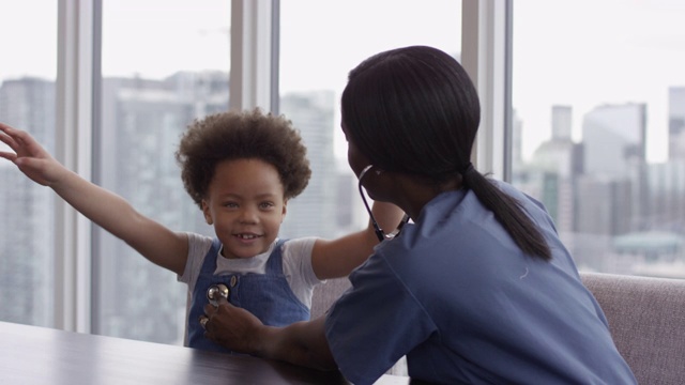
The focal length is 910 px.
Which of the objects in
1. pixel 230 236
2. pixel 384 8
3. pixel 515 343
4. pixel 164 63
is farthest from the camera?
pixel 164 63

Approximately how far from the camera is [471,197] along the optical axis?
1192 millimetres

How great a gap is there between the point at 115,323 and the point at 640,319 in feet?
8.35

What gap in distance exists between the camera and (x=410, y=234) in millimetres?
1134

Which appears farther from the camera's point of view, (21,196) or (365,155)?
(21,196)

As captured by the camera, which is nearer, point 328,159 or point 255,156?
point 255,156

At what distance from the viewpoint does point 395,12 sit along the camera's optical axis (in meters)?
2.79

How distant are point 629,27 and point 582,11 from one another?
0.14 meters

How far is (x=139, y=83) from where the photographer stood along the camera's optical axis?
11.8ft

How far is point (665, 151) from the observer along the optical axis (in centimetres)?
230

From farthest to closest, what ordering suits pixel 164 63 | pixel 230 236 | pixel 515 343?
1. pixel 164 63
2. pixel 230 236
3. pixel 515 343

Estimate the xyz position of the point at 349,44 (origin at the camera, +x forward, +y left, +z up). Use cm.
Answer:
(296, -2, 48)

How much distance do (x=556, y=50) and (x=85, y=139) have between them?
197cm

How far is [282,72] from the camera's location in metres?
3.18

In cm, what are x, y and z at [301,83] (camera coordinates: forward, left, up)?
(311, 14, 37)

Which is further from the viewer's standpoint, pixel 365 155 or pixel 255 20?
pixel 255 20

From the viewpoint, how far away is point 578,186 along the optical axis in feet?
8.04

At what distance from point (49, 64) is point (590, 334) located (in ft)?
10.1

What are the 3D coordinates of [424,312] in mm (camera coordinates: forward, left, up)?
(1096, -99, -145)

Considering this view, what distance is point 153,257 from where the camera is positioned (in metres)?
2.02

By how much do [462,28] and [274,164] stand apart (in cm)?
83

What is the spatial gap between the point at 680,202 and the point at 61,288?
2403 millimetres

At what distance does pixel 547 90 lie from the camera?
8.17ft
